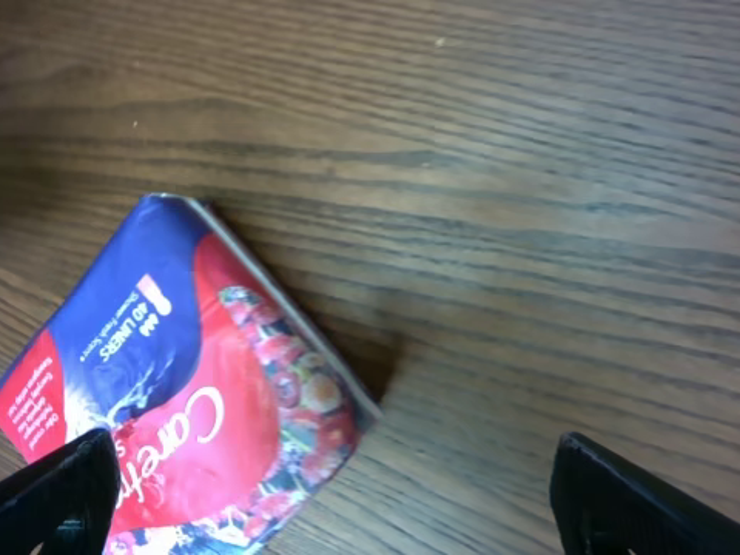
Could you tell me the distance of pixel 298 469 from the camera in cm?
16.1

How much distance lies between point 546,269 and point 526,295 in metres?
0.012

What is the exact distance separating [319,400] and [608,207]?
0.123 metres

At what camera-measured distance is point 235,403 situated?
164 millimetres

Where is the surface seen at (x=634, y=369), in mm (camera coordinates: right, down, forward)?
(95, 33, 187)

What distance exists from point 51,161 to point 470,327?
22.7cm

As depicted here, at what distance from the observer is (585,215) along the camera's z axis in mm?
188

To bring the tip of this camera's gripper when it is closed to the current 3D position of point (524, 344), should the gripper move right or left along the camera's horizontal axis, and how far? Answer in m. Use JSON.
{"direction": "right", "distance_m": 0.066}

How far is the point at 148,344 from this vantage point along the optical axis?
17.3cm

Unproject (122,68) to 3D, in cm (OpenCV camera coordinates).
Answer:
(-12.1, -10.3, 23.5)

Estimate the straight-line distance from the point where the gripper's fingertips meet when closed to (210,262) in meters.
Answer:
0.099

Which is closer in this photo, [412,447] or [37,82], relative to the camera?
[412,447]

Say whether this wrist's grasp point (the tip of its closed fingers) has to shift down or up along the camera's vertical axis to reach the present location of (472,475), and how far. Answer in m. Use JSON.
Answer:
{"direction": "down", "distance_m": 0.045}

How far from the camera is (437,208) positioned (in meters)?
0.201

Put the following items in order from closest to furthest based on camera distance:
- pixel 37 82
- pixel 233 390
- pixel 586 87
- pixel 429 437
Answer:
pixel 233 390 < pixel 586 87 < pixel 429 437 < pixel 37 82

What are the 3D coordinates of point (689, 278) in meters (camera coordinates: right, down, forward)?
(0.111, 0.000, 0.181)

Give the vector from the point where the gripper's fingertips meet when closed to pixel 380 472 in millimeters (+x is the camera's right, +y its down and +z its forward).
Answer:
(12, 49, 119)

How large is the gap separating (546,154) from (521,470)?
12.1 cm

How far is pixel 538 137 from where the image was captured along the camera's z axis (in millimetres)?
190

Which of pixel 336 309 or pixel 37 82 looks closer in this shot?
pixel 336 309

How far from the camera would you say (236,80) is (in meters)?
0.220

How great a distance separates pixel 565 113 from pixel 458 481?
14.8 centimetres

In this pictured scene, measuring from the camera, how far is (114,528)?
0.177m

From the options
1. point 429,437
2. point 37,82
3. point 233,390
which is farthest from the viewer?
point 37,82

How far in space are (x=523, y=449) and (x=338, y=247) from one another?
10.9 centimetres

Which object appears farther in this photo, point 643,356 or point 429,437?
point 429,437

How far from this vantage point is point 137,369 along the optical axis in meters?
0.174
